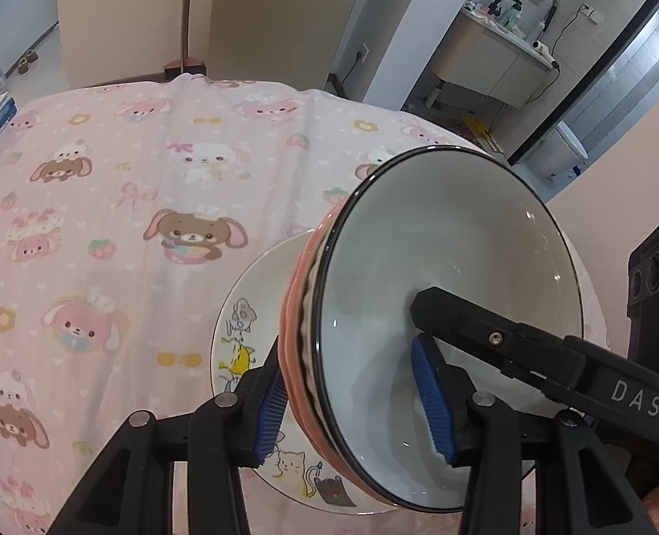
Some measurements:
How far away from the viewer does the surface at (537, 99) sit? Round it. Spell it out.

One hundred forty-four centimetres.

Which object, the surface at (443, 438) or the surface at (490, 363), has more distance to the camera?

The surface at (490, 363).

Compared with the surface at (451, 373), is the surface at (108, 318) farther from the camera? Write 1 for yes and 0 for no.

1

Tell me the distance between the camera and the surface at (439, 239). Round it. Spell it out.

Twelve centimetres.

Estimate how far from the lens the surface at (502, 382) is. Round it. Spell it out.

Eleven centimetres.

